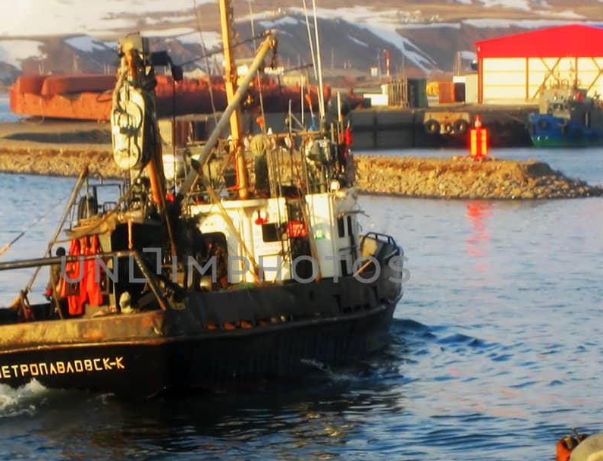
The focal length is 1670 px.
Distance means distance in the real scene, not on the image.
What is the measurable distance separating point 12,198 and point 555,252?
74.8 feet

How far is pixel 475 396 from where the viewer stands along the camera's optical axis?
22040 mm

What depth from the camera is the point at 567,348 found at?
84.6 feet

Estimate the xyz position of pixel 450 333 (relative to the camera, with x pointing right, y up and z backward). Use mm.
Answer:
(2446, -1694, -27672)

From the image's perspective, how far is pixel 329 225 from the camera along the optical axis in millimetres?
24169

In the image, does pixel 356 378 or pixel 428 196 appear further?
pixel 428 196

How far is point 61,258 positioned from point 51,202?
34242mm

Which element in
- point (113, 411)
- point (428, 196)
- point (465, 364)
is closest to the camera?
point (113, 411)

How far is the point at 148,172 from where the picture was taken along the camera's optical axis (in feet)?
74.5

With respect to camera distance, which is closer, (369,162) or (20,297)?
(20,297)

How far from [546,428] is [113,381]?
18.0 ft

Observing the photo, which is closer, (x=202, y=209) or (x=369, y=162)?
(x=202, y=209)

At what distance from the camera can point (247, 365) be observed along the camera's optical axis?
22.1 metres

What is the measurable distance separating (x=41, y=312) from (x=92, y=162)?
4083 centimetres

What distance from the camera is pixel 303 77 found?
88.0 feet

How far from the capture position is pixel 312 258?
78.7 feet

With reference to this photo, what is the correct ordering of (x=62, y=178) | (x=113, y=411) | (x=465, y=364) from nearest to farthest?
(x=113, y=411) → (x=465, y=364) → (x=62, y=178)

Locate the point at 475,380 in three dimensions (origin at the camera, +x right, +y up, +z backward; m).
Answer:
(2.40, -2.08, -23.28)

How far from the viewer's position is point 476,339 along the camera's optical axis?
2703 centimetres

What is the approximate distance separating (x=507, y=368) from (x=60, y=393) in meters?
6.69

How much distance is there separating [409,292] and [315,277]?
921 cm

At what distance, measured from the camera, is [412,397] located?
22178mm

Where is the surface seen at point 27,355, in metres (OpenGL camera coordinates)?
(-3.48, -1.58, -21.13)
